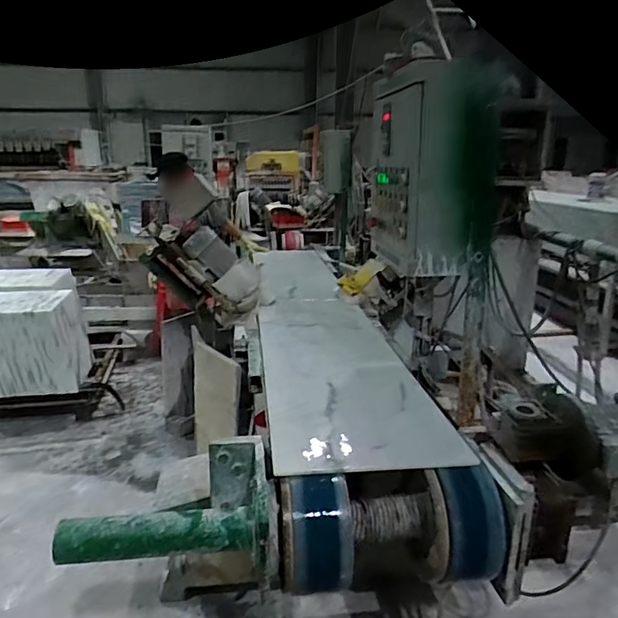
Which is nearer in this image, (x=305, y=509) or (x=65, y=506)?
(x=305, y=509)

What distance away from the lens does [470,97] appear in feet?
3.65

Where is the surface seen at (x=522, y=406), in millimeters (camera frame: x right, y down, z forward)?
(511, 234, 1222)

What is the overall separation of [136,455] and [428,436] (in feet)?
5.57

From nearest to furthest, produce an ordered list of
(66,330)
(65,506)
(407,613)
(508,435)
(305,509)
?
(305,509) → (508,435) → (407,613) → (65,506) → (66,330)

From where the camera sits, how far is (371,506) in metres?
1.14

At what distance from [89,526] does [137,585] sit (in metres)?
0.83

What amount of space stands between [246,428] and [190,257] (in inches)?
31.06

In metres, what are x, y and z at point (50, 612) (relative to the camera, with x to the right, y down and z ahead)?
(-0.812, 0.954, 1.604)

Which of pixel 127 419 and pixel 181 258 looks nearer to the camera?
pixel 181 258

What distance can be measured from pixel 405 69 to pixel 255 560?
1151 mm

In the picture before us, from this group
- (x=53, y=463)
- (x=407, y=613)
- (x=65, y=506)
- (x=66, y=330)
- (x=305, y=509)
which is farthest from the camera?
(x=66, y=330)

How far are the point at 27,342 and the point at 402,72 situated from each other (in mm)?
2151

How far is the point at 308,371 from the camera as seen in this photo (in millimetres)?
1567

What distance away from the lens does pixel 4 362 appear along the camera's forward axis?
2.50m

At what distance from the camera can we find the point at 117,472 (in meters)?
2.27

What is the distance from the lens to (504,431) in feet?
3.96

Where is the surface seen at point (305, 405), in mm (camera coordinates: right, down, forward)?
(-10, 257, 1363)

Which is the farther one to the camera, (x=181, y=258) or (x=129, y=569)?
(x=181, y=258)

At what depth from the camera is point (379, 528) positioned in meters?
1.12

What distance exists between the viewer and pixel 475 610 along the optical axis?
5.315 ft

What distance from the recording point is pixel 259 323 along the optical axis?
2.02m

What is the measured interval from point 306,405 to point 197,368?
74.1cm
